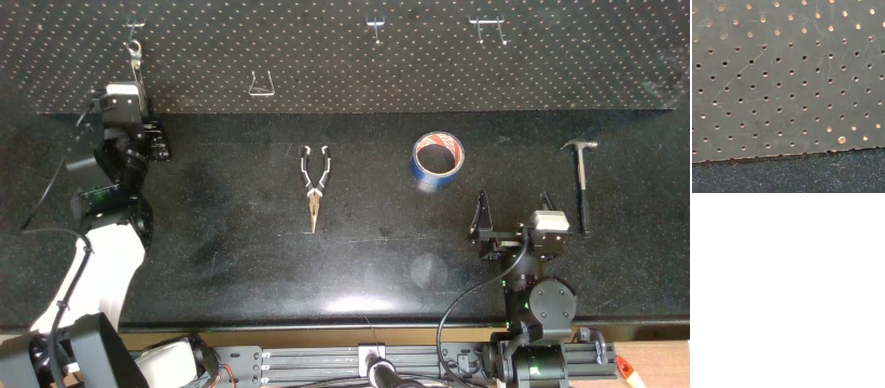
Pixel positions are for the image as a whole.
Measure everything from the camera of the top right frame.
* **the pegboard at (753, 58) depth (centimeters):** 31.8
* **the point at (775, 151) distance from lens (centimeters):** 35.1
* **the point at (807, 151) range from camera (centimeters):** 35.7
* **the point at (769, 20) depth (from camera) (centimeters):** 31.0
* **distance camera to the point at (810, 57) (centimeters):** 32.8
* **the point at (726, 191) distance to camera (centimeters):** 30.6
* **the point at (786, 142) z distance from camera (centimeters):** 35.0
